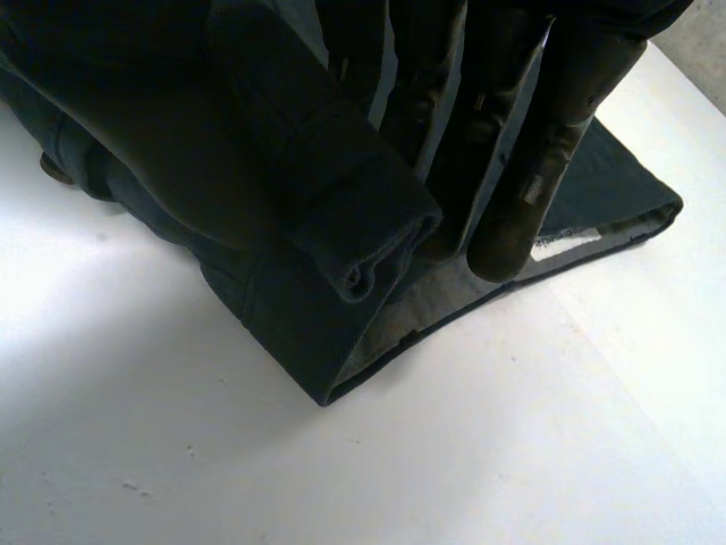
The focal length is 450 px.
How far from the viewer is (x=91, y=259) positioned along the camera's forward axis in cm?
15.0

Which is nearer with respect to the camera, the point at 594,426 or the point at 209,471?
the point at 209,471

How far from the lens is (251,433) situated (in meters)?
0.146

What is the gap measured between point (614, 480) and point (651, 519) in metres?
0.023

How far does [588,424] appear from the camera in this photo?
20.3 centimetres

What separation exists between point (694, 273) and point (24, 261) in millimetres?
379

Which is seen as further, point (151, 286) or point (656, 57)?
point (656, 57)

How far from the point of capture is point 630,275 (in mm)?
274

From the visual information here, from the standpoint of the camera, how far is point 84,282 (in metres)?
0.146

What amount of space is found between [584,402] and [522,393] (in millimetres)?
37

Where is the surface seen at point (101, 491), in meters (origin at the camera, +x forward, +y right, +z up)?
(0.128, -0.075, -0.064)

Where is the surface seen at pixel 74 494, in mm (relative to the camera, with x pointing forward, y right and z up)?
(126, -81, -64)

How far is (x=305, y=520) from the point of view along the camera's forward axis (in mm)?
142

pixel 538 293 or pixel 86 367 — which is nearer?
pixel 86 367

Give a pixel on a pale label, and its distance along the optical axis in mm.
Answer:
[564, 241], 260 mm

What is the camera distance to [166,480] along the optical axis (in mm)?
134

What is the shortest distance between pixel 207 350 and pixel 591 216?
246 mm

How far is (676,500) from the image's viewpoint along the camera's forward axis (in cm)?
20.4
